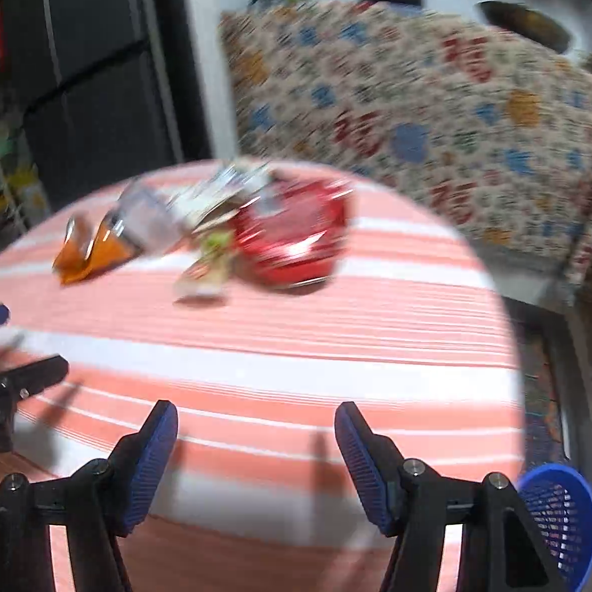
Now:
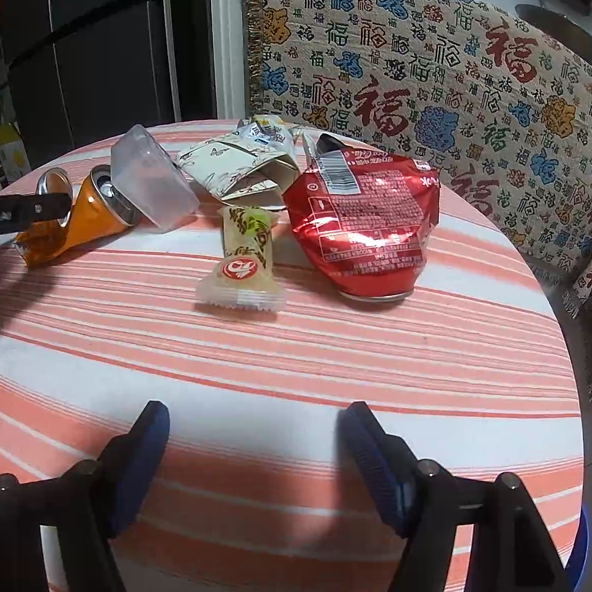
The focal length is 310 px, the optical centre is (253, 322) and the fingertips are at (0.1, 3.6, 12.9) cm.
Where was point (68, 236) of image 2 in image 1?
[91, 262]
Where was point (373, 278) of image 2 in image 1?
[288, 269]
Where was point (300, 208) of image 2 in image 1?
[238, 229]
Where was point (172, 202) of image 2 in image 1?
[163, 235]
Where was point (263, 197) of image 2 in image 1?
[228, 225]
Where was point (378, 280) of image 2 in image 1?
[292, 270]
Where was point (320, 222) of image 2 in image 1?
[252, 235]
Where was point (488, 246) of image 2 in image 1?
[422, 238]
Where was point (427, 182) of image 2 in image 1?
[339, 195]
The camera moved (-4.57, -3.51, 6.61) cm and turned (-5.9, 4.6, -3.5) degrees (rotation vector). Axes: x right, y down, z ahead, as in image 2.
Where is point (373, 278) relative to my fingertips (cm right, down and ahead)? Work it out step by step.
Same point in image 1: (288, 269)
Lens distortion: too large to triangulate
Depth by eye ≈ 13.8 cm
Right of the camera ≈ 5.7 cm
Down from the camera ≈ -2.1 cm
From the fingertips = (right, down, depth) - fingertips = (5.7, -2.1, 13.8) - (0.1, 3.6, 12.9) = (5.6, -5.7, 0.9) cm
Between the fingers? no
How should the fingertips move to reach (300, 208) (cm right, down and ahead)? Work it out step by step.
Same point in image 1: (238, 229)
Lens distortion: small
Without the rotation = (238, 229) rotated by (5.9, -4.6, 3.5) degrees = (219, 191)
Disparity in x = 219 - 300 = -81 px
Pixels from centre = 219 - 253 = -34 px
Depth = (focal length × move right - pixels from centre × move ahead) / disparity = (310 × (-4.57) - (-34) × 6.61) / (-81) = (-1416.7 - (-224.74)) / (-81) = -1191.96 / (-81) = 14.7 cm
Right of the camera ≈ 2.4 cm
Down from the camera ≈ -5.7 cm
From the fingertips = (right, down, depth) - fingertips = (2.4, -5.7, 14.7) - (0.1, 3.6, 12.9) = (2.3, -9.3, 1.8) cm
Between the fingers? no
